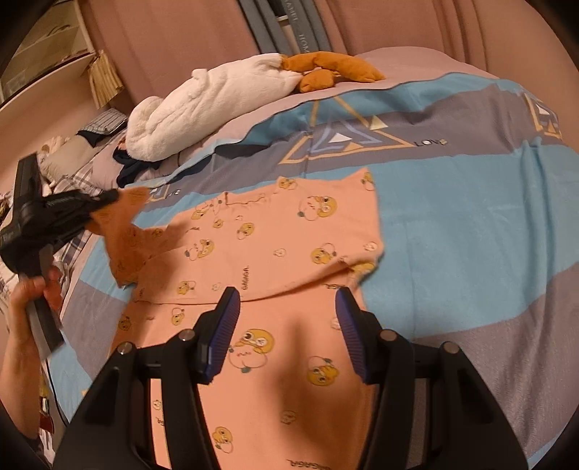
pixel of the sleeve	(126, 235)
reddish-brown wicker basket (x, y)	No reddish-brown wicker basket visible.
